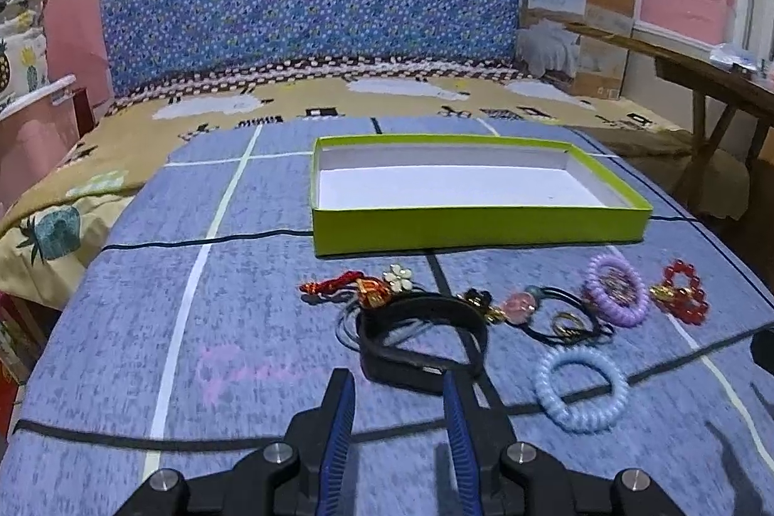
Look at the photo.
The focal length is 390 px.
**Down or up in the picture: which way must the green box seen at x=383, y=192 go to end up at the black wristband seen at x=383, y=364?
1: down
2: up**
1

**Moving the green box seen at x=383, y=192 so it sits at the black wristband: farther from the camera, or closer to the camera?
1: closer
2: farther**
1

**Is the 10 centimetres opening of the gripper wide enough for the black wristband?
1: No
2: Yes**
2

